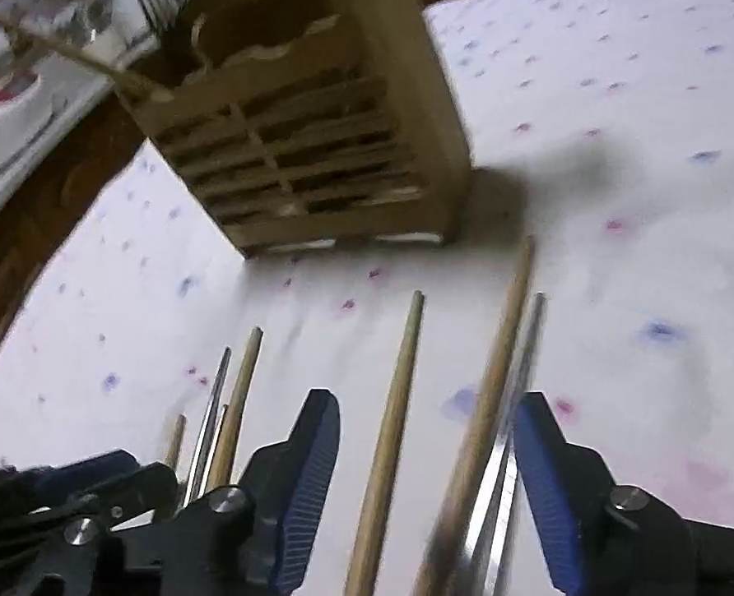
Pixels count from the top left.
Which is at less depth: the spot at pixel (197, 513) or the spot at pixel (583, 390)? the spot at pixel (197, 513)
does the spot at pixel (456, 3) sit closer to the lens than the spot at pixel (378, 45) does no
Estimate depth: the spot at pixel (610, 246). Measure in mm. 190 millimeters
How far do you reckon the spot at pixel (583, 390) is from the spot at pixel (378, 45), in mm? 145 millimeters
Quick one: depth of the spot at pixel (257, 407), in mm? 219 millimeters
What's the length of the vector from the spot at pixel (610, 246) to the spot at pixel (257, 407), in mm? 166 millimeters
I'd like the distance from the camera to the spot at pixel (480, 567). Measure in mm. 136 millimeters
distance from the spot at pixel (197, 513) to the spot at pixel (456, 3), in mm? 547 millimeters
